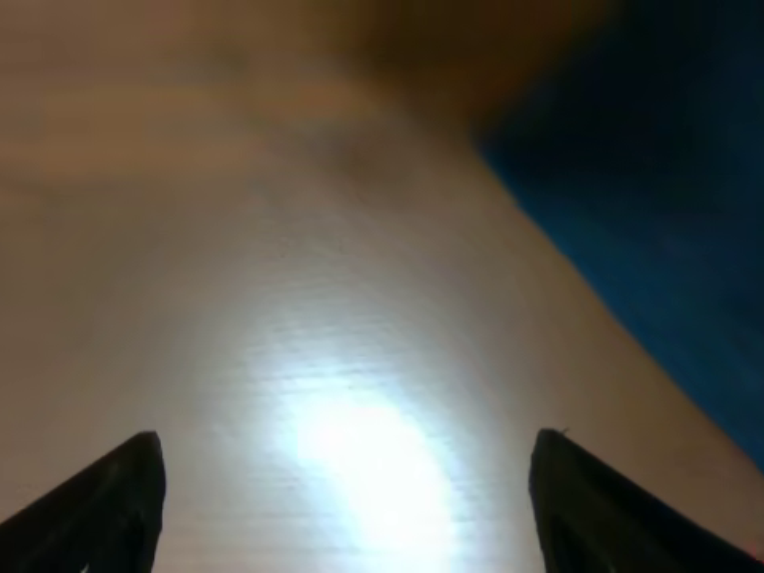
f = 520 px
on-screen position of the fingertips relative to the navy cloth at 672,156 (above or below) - below
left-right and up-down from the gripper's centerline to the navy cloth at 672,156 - 96 mm right and 43 mm up
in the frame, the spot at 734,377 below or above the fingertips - above
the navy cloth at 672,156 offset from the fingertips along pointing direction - 81 mm
